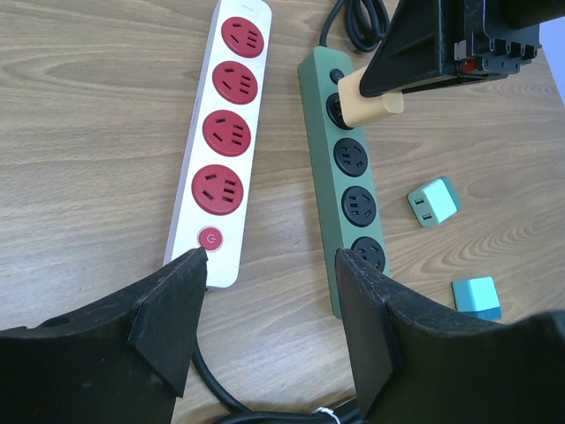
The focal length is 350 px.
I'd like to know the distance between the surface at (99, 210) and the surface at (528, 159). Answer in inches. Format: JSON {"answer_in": 22.6}
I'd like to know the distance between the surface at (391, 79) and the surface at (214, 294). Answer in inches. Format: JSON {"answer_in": 7.7}
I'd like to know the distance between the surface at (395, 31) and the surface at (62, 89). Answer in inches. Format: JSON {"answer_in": 9.0}
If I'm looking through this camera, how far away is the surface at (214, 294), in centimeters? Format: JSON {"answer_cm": 25.1}
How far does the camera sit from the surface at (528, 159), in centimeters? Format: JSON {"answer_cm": 51.4}
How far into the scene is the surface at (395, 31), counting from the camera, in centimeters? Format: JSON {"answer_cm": 22.9}
